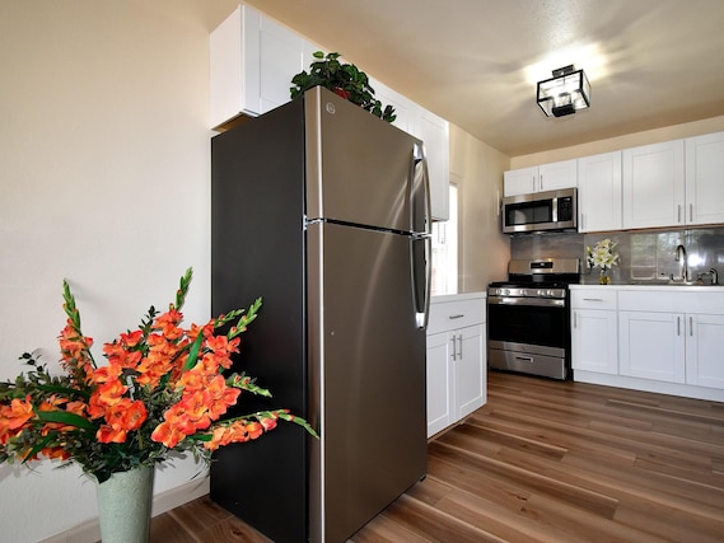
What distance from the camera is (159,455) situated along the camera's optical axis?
99 cm

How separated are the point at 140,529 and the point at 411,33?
2.70m

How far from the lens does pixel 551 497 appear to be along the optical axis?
1776 mm

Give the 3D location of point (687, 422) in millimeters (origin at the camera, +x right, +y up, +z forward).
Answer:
(2353, -1092, 2628)

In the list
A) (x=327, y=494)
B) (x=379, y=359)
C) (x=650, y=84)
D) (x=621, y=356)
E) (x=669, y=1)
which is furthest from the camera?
(x=621, y=356)

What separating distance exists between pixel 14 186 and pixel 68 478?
1.14m

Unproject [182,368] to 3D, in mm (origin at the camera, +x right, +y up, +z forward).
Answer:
(-491, -266, 1062)

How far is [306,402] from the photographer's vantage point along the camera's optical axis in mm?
1399

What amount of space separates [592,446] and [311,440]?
1.90 metres

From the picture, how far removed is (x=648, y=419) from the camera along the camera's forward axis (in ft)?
8.93

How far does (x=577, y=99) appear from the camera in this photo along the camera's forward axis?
2.74 meters

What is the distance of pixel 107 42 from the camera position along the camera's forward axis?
1.65 meters

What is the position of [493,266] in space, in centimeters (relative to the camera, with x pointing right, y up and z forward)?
(156, 6, 442)

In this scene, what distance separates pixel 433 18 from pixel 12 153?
7.03 ft

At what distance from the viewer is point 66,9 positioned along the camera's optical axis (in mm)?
1555

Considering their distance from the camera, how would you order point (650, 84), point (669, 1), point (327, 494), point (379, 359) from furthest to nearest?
point (650, 84)
point (669, 1)
point (379, 359)
point (327, 494)

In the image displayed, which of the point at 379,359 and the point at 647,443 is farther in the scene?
the point at 647,443

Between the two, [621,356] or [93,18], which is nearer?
[93,18]

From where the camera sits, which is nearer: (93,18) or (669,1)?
(93,18)

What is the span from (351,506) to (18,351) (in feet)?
4.52

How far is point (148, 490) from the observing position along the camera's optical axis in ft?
3.40

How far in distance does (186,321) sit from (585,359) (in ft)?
11.7

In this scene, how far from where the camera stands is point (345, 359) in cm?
148
